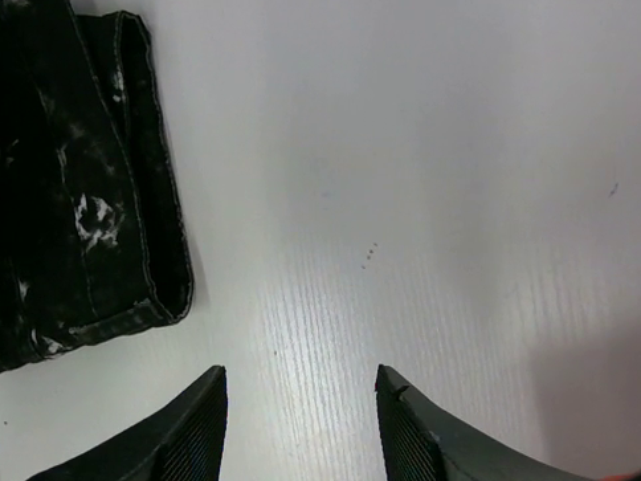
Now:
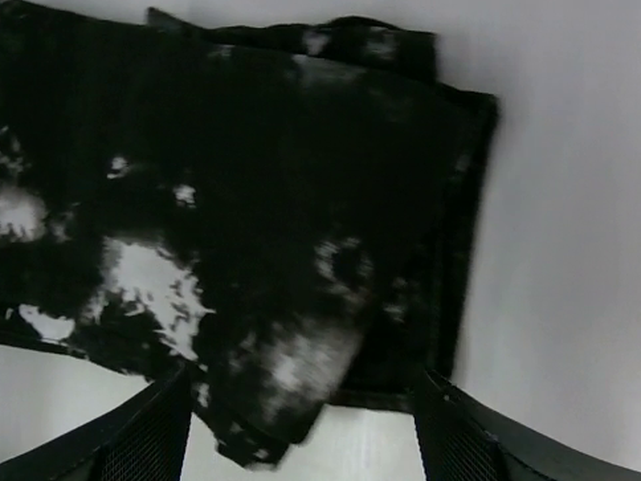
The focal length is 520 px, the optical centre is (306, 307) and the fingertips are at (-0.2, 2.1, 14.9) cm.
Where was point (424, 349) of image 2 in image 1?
[139, 261]
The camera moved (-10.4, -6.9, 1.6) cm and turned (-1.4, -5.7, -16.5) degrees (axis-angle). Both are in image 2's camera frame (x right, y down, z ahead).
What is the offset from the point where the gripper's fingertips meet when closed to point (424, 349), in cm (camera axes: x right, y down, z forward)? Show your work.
Match in image 1: (139, 261)
Lens distortion: small
Without the rotation = (139, 261) rotated by (1.4, 5.7, 16.5) degrees = (214, 212)
Shift in x = 214 - 424 = -210 px
Pixels from centre = 214 - 306 = -92 px
Depth = (focal length · move right - pixels from centre · move ahead) / shift = (520 · (-10.4) - (-92) · 1.6) / (-210) = (-5408 - (-147.2)) / (-210) = -5260.8 / (-210) = 25.1 cm
Right of the camera = (x - centre x) · depth / focal length = (424 - 306) · 25.1 / 520 = 5.7 cm
Down from the camera = (y - centre y) · depth / focal length = (349 - 307) · 25.1 / 520 = 2.0 cm
From the fingertips = (right, down, depth) - fingertips = (5.7, 2.0, 25.1) - (-0.2, 2.1, 14.9) = (5.9, -0.1, 10.2) cm
Between the fingers? no
